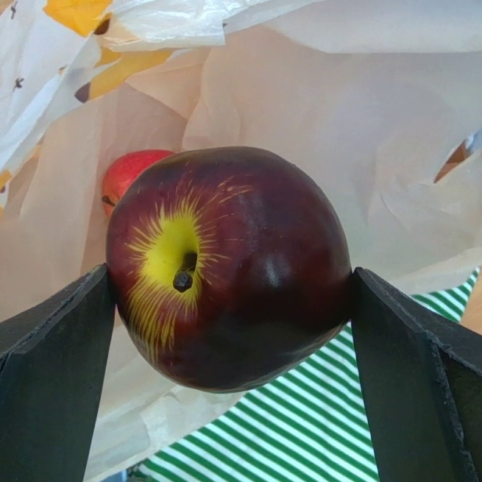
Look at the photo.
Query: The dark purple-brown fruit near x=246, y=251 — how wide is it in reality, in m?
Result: 0.067
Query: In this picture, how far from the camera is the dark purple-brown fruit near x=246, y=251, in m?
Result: 0.120
